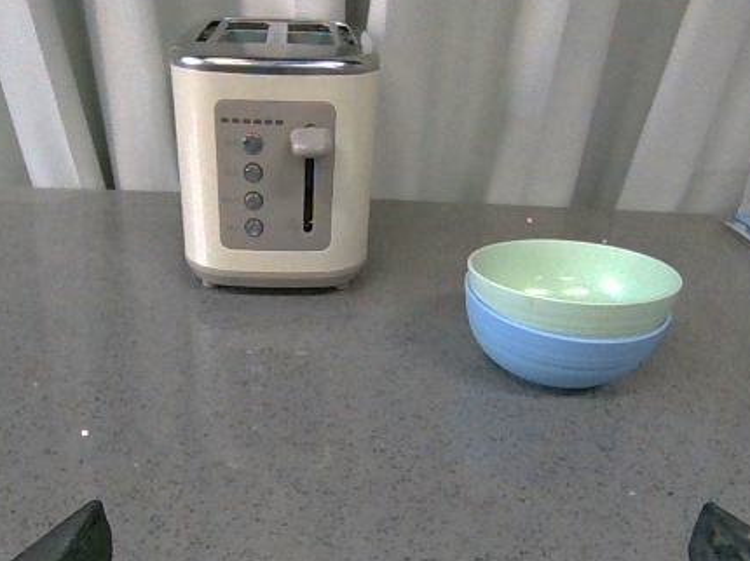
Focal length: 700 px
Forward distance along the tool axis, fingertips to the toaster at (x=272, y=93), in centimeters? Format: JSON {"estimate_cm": 43.8}
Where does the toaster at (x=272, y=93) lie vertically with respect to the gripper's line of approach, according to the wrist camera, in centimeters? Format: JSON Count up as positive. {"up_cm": 0.2}
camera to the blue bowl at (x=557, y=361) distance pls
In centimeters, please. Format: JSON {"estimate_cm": 42.7}
